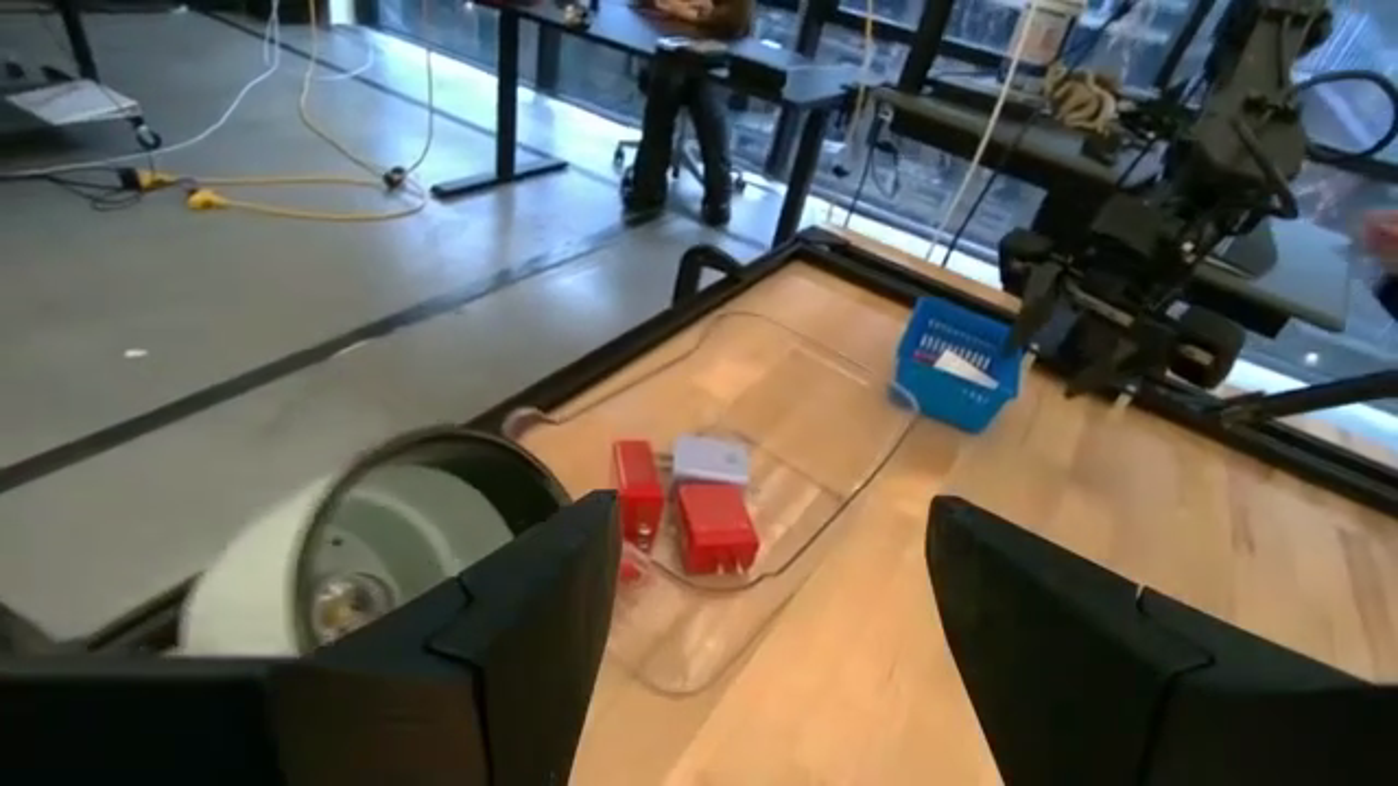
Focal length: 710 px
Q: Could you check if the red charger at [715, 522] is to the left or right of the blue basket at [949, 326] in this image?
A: left
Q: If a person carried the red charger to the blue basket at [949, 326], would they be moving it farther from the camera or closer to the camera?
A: farther
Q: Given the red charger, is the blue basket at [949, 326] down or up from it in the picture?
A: up
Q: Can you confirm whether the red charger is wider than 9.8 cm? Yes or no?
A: No
